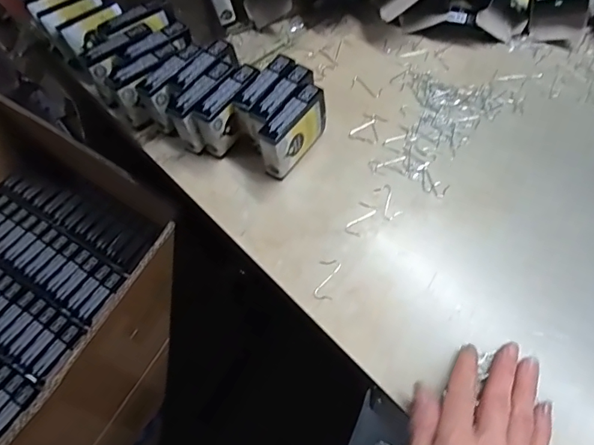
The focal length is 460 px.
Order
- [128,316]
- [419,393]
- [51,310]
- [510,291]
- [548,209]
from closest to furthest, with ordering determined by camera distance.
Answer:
[419,393] < [510,291] < [548,209] < [128,316] < [51,310]

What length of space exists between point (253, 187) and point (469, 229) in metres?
0.196

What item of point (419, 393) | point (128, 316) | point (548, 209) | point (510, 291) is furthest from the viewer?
point (128, 316)

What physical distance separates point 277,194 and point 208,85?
0.373ft

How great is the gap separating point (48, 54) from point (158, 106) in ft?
0.621

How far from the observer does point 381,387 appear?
334 mm

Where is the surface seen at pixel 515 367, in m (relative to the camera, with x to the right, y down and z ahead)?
(0.155, 0.103, 0.317)

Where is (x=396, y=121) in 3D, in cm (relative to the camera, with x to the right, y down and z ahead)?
(9.9, -10.1, 45.2)

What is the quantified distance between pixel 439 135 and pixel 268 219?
0.606 feet

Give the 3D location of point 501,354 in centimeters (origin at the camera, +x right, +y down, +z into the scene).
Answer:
(14.8, 9.5, 32.3)

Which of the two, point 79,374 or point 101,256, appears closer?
point 79,374

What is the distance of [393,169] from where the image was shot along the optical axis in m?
0.423

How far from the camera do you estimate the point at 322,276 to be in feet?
1.237

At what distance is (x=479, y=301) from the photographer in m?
0.353

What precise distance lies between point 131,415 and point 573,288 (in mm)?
493

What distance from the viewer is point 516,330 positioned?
1.109 ft

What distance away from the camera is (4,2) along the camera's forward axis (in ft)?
2.063

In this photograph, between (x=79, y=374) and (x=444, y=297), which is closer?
(x=444, y=297)

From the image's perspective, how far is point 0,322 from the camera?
0.570 meters

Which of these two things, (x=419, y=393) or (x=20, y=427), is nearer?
(x=419, y=393)

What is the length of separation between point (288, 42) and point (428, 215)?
0.265 metres

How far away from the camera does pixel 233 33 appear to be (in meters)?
0.529

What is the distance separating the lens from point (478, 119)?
1.460 feet
